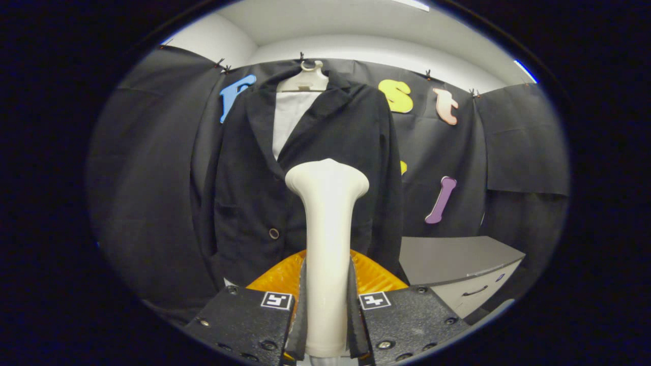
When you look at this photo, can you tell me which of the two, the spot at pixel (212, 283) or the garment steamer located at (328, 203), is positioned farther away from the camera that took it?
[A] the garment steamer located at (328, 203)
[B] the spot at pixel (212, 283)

[B]

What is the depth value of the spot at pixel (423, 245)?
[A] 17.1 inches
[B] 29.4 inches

[A]

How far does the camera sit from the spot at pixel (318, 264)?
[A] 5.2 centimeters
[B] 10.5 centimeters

[B]

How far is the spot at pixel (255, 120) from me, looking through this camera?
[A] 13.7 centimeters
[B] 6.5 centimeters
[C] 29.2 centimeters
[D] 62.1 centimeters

[C]

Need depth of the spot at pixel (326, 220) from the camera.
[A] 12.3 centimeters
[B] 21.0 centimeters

[A]

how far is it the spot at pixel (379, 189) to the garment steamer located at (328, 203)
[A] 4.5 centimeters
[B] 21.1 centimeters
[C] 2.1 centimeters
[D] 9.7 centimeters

[B]

